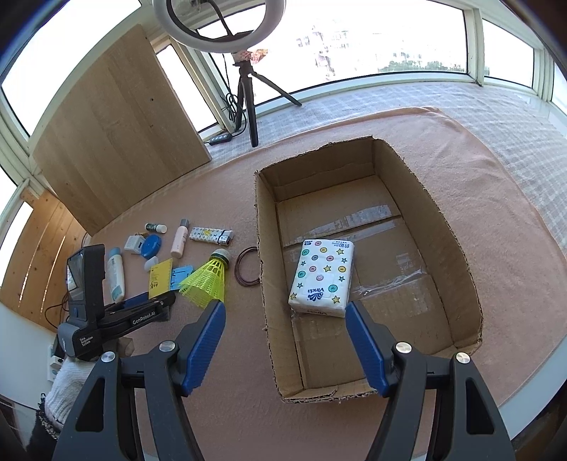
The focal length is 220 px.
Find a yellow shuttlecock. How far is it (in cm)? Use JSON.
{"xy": [203, 285], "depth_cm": 22.5}
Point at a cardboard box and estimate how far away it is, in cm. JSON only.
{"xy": [355, 191], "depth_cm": 27.7}
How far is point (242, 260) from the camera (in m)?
0.284
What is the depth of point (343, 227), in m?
0.254
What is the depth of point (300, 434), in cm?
15.5
